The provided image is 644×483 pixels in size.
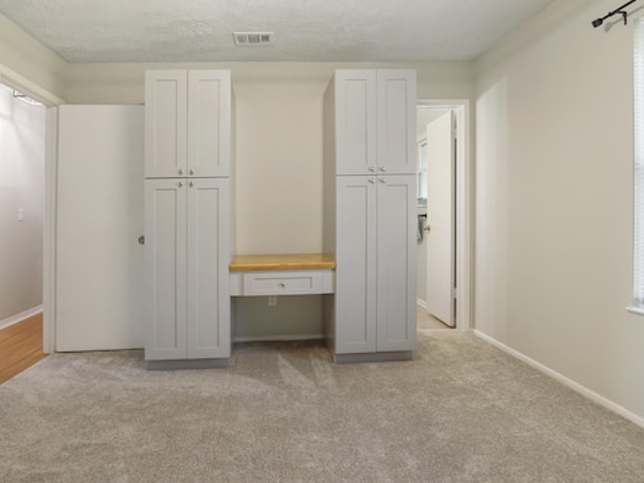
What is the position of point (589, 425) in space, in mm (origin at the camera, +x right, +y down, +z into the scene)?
(1361, 940, 1920)

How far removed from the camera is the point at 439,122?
3799mm

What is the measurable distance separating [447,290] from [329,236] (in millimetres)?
1464

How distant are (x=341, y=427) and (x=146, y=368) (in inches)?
61.8

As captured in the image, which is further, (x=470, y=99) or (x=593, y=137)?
(x=470, y=99)

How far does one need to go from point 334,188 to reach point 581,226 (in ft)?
5.17

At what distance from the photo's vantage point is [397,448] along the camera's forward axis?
1.72 metres

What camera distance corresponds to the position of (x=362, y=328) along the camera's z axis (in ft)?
9.03

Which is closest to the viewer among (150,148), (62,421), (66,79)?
(62,421)

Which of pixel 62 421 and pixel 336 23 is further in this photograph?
pixel 336 23

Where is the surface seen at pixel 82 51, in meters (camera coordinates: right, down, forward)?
(-1.93, -1.53, 2.92)

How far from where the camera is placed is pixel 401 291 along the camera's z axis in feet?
9.11

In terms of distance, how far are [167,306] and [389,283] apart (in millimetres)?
1621

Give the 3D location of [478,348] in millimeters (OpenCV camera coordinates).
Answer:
(1283, 878, 3079)

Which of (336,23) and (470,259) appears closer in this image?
(336,23)

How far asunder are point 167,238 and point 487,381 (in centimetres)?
238

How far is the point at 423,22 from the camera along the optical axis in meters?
2.64

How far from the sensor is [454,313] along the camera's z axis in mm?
3624

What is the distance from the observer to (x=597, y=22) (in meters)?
2.05

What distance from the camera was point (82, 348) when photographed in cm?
297

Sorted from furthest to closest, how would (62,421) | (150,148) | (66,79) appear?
(66,79) → (150,148) → (62,421)

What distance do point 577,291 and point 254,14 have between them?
2741 mm

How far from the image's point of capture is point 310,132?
3.25 meters
